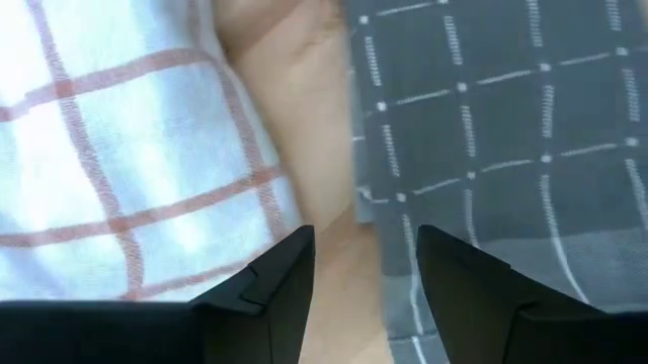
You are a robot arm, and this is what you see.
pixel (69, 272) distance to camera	128 millimetres
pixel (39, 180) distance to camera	127 millimetres
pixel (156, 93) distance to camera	123 millimetres
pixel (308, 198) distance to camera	171 millimetres
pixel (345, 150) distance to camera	171 millimetres
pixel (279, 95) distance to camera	174 millimetres
